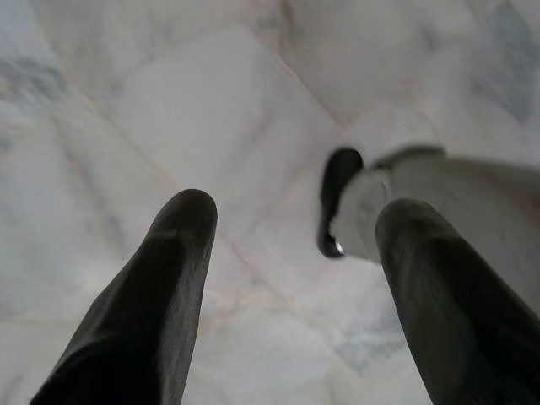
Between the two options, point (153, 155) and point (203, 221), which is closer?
point (203, 221)

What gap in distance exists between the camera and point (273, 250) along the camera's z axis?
0.614 meters

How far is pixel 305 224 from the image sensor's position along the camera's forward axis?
0.604 m

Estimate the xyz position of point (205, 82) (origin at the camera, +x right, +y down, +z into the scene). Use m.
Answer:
(-0.110, -0.201, 0.566)

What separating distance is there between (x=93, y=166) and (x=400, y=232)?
622 mm

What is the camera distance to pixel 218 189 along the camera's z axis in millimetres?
598

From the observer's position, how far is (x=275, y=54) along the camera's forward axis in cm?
55.5

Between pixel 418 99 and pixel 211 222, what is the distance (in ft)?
1.817

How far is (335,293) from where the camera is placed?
0.620 meters

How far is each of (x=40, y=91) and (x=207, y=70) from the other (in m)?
0.292

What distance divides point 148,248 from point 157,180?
0.558 m

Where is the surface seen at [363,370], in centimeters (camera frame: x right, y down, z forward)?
(17.3, 31.7, 64.3)

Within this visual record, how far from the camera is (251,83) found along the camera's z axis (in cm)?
56.4

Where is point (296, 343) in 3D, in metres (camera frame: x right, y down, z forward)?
(0.046, 0.264, 0.640)

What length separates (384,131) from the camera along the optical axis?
0.568 meters

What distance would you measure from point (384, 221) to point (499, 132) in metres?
0.593

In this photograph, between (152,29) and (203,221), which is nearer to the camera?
(203,221)

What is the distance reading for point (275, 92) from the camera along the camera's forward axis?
565 millimetres

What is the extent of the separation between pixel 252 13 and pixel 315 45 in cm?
11.3

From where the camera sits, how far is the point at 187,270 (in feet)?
0.235
